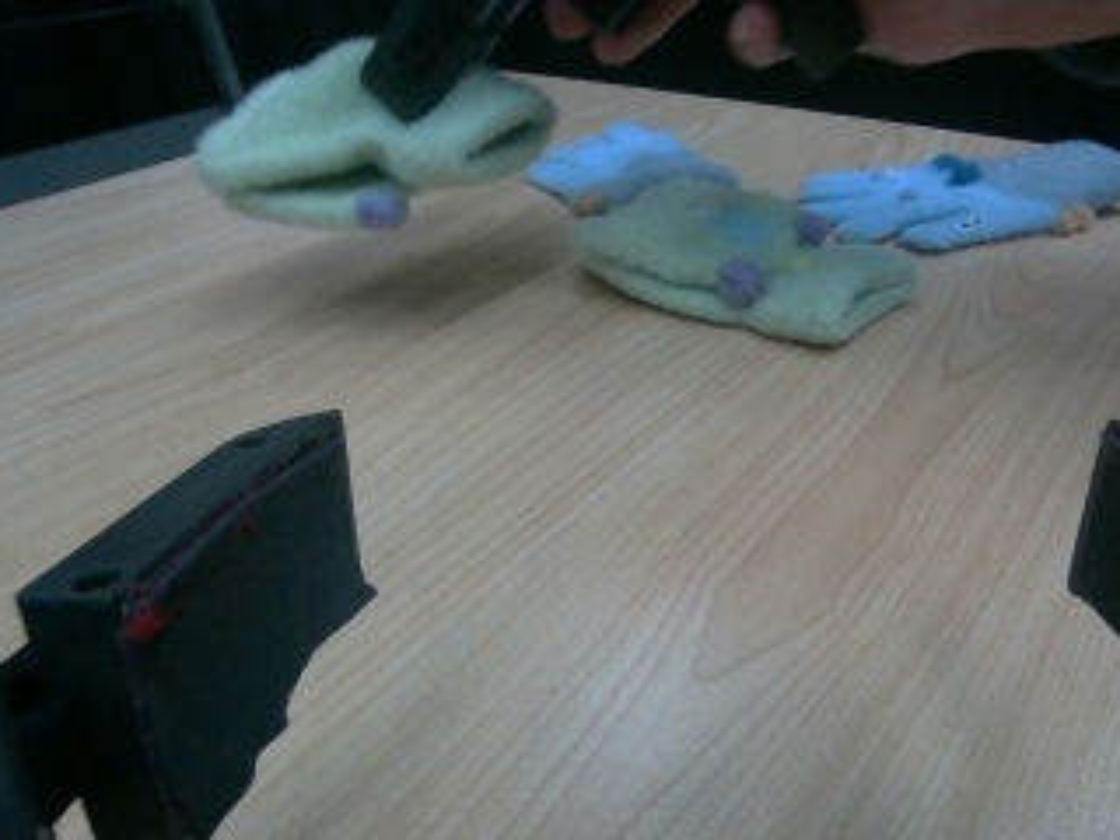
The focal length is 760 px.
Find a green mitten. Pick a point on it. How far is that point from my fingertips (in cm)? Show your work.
Where the fingertips would meet: at (708, 471), depth ≈ 11.4 cm
Green mitten: at (313, 159), depth ≈ 24.3 cm
Forward = object depth - fingertip depth = 24.3 - 11.4 = 12.9 cm
Right of the fingertips ≈ -11.6 cm
Down from the fingertips ≈ -9.2 cm
Distance = √(forward² + right² + down²) = √(12.9² + (-11.6)² + (-9.2)²) = 19.6 cm
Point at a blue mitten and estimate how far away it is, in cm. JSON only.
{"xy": [946, 204], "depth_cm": 31.4}
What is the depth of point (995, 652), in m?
0.152
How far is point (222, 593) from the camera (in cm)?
6.9
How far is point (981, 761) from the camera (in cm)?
13.4
